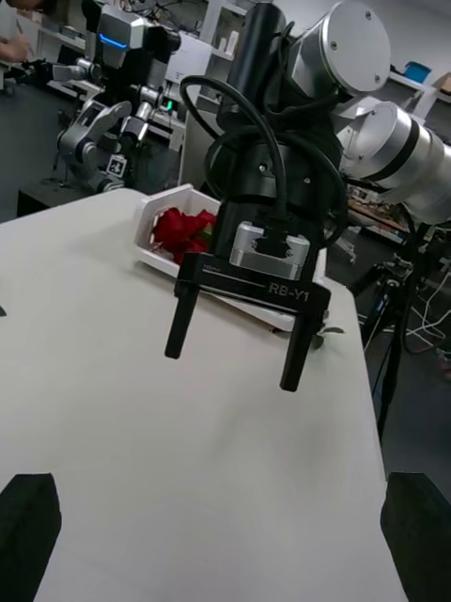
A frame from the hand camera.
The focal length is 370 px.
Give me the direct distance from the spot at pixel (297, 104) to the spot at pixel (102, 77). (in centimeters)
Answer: 216.6 centimeters.
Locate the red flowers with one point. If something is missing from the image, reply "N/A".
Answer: (183, 230)
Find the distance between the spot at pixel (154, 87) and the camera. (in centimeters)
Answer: 210.3 centimeters.
